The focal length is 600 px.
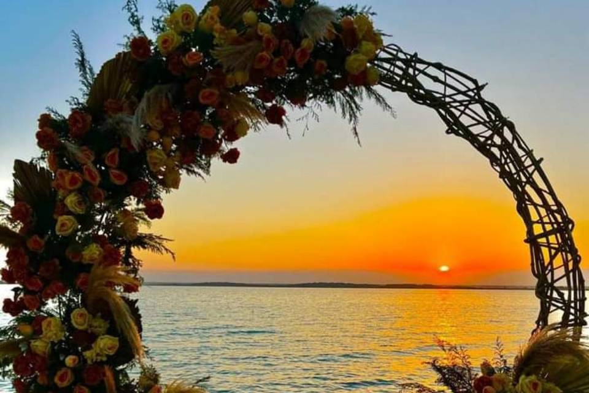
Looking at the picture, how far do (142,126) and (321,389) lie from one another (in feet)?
55.5

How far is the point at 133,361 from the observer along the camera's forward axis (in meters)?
2.53

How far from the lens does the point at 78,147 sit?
98.7 inches

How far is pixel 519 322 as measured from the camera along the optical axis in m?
48.5

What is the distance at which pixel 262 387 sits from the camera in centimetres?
1833

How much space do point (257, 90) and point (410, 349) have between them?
92.9 ft

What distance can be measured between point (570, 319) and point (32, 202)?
96.6 inches

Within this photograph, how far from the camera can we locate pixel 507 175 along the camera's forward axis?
9.17 feet

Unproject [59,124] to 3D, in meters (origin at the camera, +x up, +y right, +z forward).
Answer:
(0.31, -1.02, 2.62)

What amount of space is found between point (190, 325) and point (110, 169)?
39219 mm

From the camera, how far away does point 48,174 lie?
2.60 meters

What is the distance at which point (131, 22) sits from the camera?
2682mm

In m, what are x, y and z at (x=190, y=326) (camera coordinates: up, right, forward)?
(-8.37, -6.68, 38.69)

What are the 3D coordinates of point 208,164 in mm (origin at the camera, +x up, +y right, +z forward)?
(151, -400, 2818)

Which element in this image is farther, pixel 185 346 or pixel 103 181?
pixel 185 346

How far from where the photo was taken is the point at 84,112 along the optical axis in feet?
8.56

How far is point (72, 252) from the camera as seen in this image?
2439mm

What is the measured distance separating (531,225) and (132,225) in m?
1.81

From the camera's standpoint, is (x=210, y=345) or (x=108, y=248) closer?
(x=108, y=248)

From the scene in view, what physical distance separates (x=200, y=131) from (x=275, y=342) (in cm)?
3004
